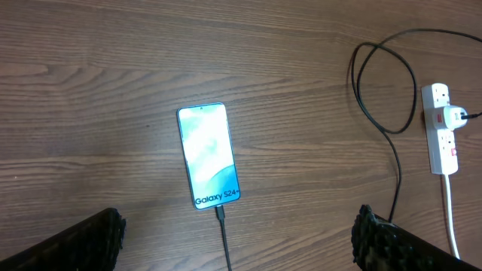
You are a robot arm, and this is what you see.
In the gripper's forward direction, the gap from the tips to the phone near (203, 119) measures 28.2 cm.
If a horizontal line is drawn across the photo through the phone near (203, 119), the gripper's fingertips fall below it.
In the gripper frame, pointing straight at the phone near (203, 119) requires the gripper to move down.
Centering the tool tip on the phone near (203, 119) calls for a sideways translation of 5.9 cm left.
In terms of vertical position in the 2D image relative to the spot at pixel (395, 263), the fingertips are further up.
